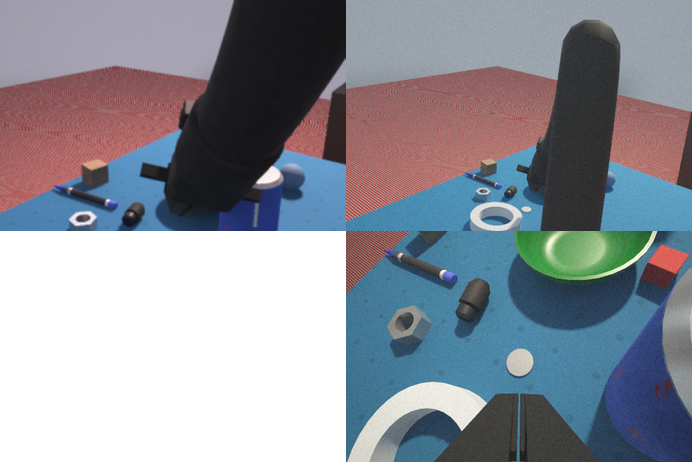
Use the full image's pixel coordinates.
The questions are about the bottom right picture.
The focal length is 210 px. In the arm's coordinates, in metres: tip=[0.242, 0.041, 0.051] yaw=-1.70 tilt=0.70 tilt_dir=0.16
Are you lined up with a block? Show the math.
Block: pixel (664, 266)
Where the gripper would land if lowered straight down: (540, 406)
Gap right in the picture ≈ 0.099 m
Gap up in the picture ≈ 0.098 m
Picture right, in the arm's axes = (cos(yaw), sin(yaw)) = (cos(-1.70), sin(-1.70)) = (-0.129, -0.992)
Picture up, in the arm's axes = (-sin(yaw), cos(yaw)) = (0.992, -0.129)
Move = gap right * picture right + gap up * picture up = 0.099 * (-0.129, -0.992) + 0.098 * (0.992, -0.129) = (0.084, -0.111) m
New position = tip + move = (0.242, 0.041) + (0.084, -0.111) = (0.326, -0.070) m
Distance to move = sqrt(0.084^2 + (-0.111)^2) = 0.139 m
Lined up (within 0.02 m)? 0.139 >= 0.02, so no
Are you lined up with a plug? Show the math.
Plug: pixel (472, 299)
Where the gripper would land if lowered straight down: (540, 406)
Gap right in the picture ≈ -0.057 m
Gap up in the picture ≈ 0.086 m
Picture right, in the arm's axes = (cos(yaw), sin(yaw)) = (cos(-1.70), sin(-1.70)) = (-0.129, -0.992)
Picture up, in the arm's axes = (-sin(yaw), cos(yaw)) = (0.992, -0.129)
Move = gap right * picture right + gap up * picture up = -0.057 * (-0.129, -0.992) + 0.086 * (0.992, -0.129) = (0.093, 0.045) m
New position = tip + move = (0.242, 0.041) + (0.093, 0.045) = (0.335, 0.086) m
Distance to move = sqrt(0.093^2 + 0.045^2) = 0.103 m
Lined up (within 0.02 m)? 0.103 >= 0.02, so no
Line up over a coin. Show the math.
Coin: pixel (520, 362)
Where the gripper would land if lowered straight down: (540, 406)
Gap right in the picture ≈ -0.016 m
Gap up in the picture ≈ 0.033 m
Picture right, in the arm's axes = (cos(yaw), sin(yaw)) = (cos(-1.70), sin(-1.70)) = (-0.129, -0.992)
Picture up, in the arm's axes = (-sin(yaw), cos(yaw)) = (0.992, -0.129)
Move = gap right * picture right + gap up * picture up = -0.016 * (-0.129, -0.992) + 0.033 * (0.992, -0.129) = (0.035, 0.012) m
New position = tip + move = (0.242, 0.041) + (0.035, 0.012) = (0.277, 0.053) m
Distance to move = sqrt(0.035^2 + 0.012^2) = 0.037 m
Lined up already (within 0.02 m)? 0.037 >= 0.02, so no
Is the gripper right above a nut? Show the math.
Nut: pixel (403, 323)
Where the gripper would land if lowered straight down: (540, 406)
Gap right in the picture ≈ -0.137 m
Gap up in the picture ≈ 0.076 m
Picture right, in the arm's axes = (cos(yaw), sin(yaw)) = (cos(-1.70), sin(-1.70)) = (-0.129, -0.992)
Picture up, in the arm's axes = (-sin(yaw), cos(yaw)) = (0.992, -0.129)
Move = gap right * picture right + gap up * picture up = -0.137 * (-0.129, -0.992) + 0.076 * (0.992, -0.129) = (0.093, 0.126) m
New position = tip + move = (0.242, 0.041) + (0.093, 0.126) = (0.335, 0.167) m
Distance to move = sqrt(0.093^2 + 0.126^2) = 0.157 m
Lined up (within 0.02 m)? 0.157 >= 0.02, so no
